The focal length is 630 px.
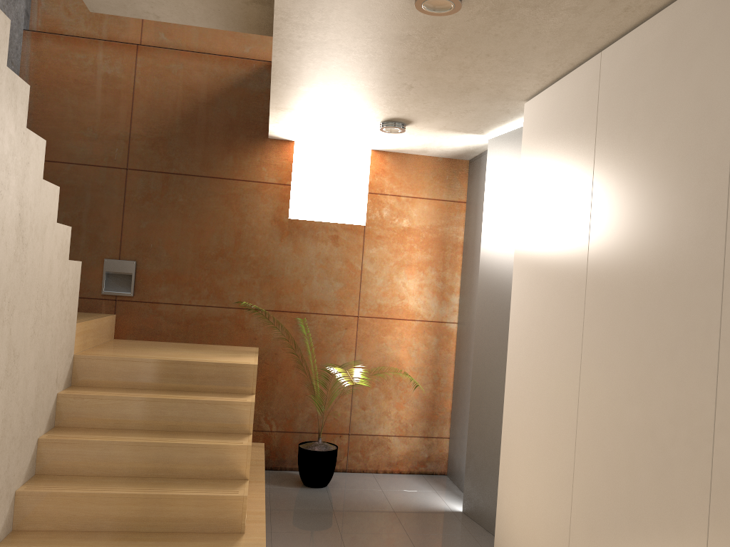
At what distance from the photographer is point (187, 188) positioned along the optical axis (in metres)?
4.73

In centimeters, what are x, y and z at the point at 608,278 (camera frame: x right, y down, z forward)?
(96, 2, 249)

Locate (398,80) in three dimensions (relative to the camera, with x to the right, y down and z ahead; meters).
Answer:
(0.18, -1.01, 3.29)

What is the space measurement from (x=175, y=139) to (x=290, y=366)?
1.92 meters

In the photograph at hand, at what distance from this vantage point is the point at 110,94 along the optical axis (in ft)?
15.3

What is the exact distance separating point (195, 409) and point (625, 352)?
2286 millimetres

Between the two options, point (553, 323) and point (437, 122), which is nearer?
point (553, 323)

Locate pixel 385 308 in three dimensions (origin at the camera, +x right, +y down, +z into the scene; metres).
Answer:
(0.16, 0.27, 4.96)

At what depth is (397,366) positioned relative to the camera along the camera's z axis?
497 cm

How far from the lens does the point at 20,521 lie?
290 centimetres

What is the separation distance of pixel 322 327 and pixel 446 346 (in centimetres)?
101

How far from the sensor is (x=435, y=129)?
4229 millimetres

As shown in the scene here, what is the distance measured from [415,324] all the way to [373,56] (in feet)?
8.20

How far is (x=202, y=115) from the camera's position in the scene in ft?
15.6

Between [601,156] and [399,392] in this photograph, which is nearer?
[601,156]

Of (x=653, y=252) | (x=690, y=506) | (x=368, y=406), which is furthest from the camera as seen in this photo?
(x=368, y=406)

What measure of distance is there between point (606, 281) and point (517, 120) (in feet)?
5.47

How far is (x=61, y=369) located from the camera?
344cm

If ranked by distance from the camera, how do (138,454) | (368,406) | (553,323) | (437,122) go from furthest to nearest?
(368,406), (437,122), (138,454), (553,323)

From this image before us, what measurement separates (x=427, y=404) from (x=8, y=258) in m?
3.29

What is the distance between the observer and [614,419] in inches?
93.6

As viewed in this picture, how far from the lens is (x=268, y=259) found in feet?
15.8

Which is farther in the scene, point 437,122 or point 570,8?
point 437,122
